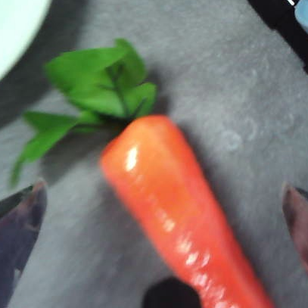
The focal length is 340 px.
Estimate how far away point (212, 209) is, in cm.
14.9
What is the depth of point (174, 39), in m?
0.196
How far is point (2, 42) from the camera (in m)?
0.172
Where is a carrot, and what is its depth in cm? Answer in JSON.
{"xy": [171, 209], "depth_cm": 14.4}
